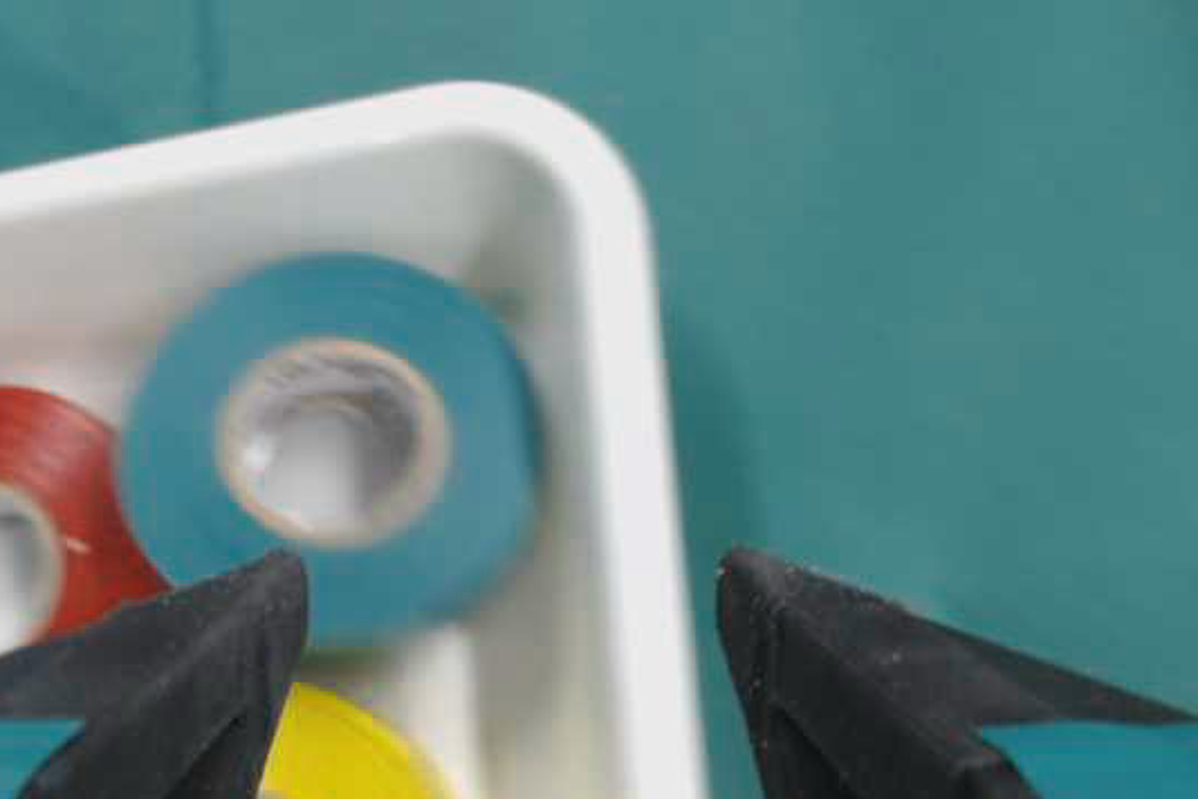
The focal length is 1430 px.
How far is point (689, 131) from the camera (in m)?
0.267
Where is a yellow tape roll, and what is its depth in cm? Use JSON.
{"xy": [342, 773], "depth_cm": 23.1}
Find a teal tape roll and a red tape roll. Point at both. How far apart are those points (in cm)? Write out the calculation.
Teal tape roll: pixel (337, 414), depth: about 25.2 cm
Red tape roll: pixel (10, 458), depth: about 25.9 cm
Offset in the image plane: about 6.1 cm
Depth offset = 25.9 - 25.2 = 0.7 cm
Straight-line distance = sqrt(offset in the image plane^2 + depth offset^2) = sqrt(6.1^2 + 0.7^2) = 6.1 cm
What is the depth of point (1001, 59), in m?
0.256
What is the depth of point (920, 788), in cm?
10.9
